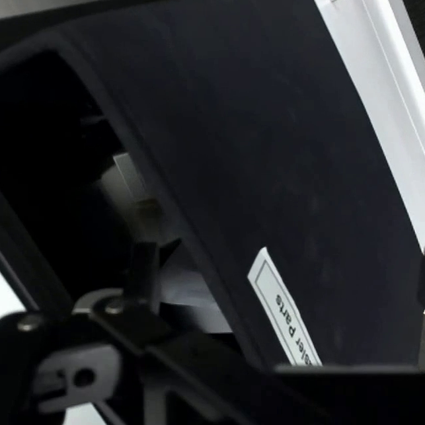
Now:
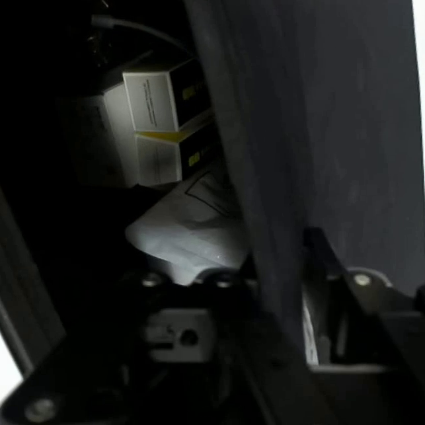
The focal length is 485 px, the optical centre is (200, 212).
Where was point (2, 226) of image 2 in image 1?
[44, 278]
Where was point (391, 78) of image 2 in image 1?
[331, 105]
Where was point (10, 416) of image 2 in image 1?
on the gripper
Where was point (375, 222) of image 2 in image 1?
[346, 223]
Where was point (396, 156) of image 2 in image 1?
[354, 167]
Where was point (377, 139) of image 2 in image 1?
[329, 155]
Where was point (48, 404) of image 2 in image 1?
on the gripper
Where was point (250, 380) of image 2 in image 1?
on the gripper
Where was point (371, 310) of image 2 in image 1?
on the gripper
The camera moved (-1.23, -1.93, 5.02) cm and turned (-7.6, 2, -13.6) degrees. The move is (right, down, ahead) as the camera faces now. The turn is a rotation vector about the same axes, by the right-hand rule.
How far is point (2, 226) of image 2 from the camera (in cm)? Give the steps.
Same point in image 1: (44, 278)
Lens distortion: small
Corrected for the turn = (44, 278) rotated by (7.6, -2, 13.6) degrees = (22, 174)
Disparity in y = 174 - 226 = -52 px
Pixels from centre = 174 - 212 = -38 px
Depth = (focal length × move down - pixels from centre × move ahead) / disparity = (485 × (-1.93) - (-38) × 5.02) / (-52) = (-936.05 - (-190.76)) / (-52) = -745.29 / (-52) = 14.3 cm
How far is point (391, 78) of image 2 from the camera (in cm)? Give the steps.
Same point in image 1: (331, 105)
Lens distortion: small
Corrected for the turn = (331, 105) rotated by (7.6, -2, 13.6) degrees = (347, 70)
Disparity in x = 347 - 391 = -44 px
Pixels from centre = 347 - 200 = 147 px
Depth = (focal length × move right - pixels from centre × move ahead) / disparity = (485 × (-1.23) - 147 × 5.02) / (-44) = (-596.55 - 737.94) / (-44) = -1334.49 / (-44) = 30.3 cm
